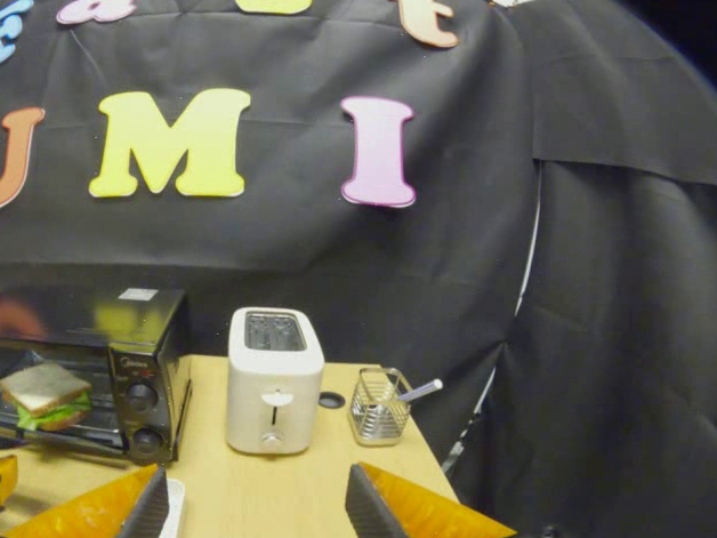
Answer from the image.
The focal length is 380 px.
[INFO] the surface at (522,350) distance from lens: 87.8 centimetres
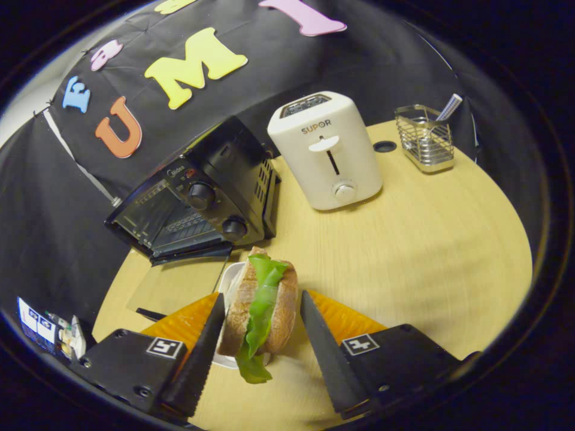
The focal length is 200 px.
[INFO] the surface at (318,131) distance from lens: 21.6 centimetres
